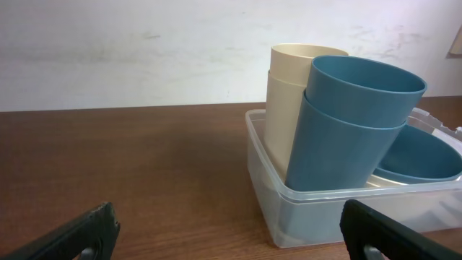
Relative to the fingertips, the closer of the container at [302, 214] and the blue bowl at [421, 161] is the container.
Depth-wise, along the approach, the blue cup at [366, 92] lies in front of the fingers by nine centimetres.
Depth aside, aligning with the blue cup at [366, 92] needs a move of ten centimetres to the right and two centimetres up.
